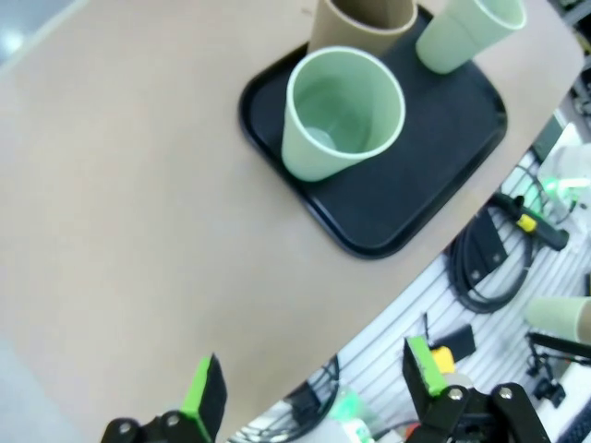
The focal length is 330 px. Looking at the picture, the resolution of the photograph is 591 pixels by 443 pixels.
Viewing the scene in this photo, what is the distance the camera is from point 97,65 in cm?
34.6

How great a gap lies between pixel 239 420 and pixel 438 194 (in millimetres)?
373

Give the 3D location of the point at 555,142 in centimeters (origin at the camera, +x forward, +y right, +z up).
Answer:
(59.3, 59.9, 19.4)

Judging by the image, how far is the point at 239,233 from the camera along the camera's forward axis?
1.202 ft

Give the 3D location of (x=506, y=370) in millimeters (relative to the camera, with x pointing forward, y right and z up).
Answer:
(572, 450, -307)

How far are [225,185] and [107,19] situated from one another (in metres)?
0.301

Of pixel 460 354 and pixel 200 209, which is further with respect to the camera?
pixel 460 354

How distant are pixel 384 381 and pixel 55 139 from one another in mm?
626

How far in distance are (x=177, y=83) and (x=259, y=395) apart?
0.384 metres

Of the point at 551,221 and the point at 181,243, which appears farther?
the point at 551,221

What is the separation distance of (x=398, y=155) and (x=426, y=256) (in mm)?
129

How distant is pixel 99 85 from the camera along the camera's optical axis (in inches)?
13.63

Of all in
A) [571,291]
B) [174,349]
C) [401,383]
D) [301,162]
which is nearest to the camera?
[301,162]

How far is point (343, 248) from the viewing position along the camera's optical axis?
377 mm

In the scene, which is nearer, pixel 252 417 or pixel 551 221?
pixel 252 417

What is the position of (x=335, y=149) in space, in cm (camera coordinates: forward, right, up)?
(38.3, 4.7, 9.0)

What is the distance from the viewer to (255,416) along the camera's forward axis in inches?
14.23

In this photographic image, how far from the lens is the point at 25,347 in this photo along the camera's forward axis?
32.2 cm

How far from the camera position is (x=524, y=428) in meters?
0.067

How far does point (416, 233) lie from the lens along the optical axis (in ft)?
1.251

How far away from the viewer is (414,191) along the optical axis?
394 millimetres

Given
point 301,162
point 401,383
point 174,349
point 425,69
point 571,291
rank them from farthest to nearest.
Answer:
point 571,291 → point 401,383 → point 425,69 → point 174,349 → point 301,162

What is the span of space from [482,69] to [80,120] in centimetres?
56.9
